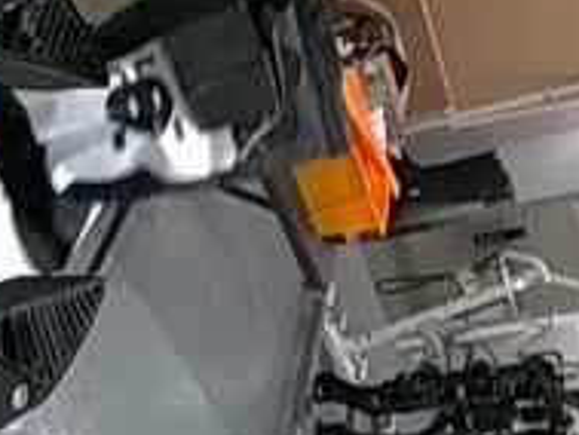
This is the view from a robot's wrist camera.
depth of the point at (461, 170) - 5.146 metres
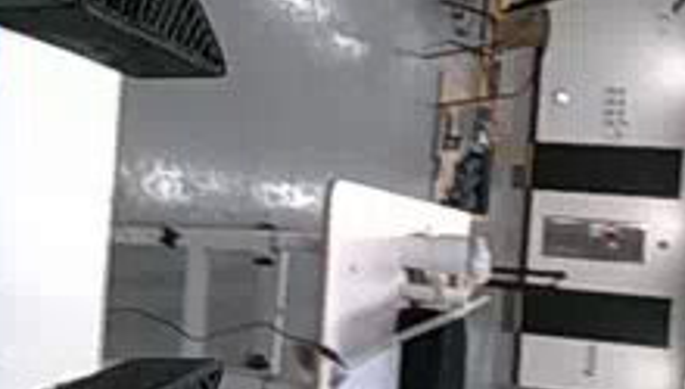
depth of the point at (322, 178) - 2.934 metres
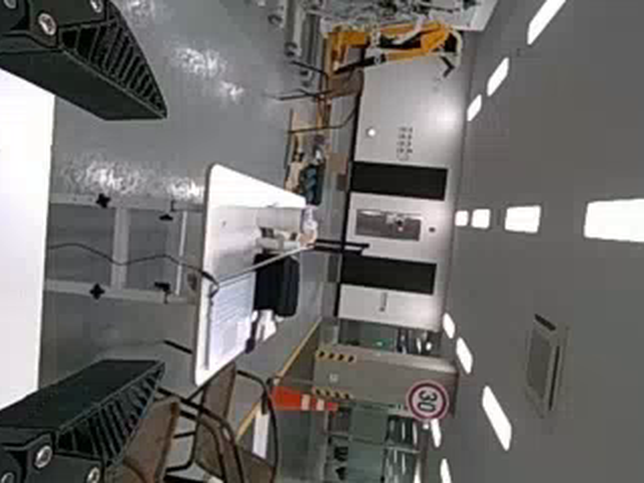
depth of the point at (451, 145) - 9.619 metres
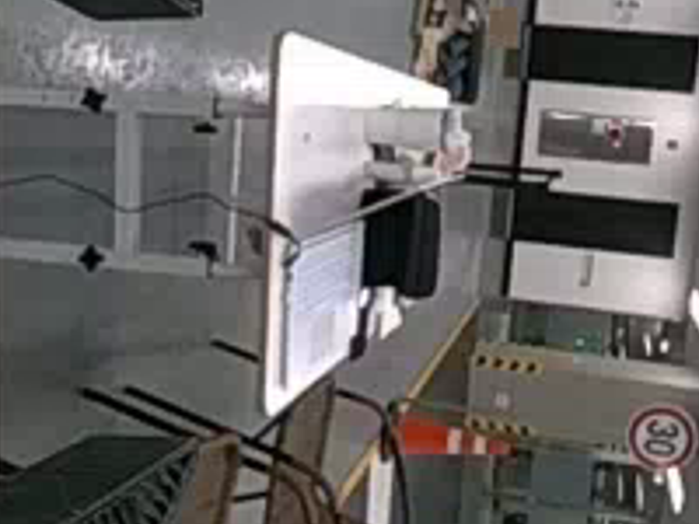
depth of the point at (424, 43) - 4.651 metres
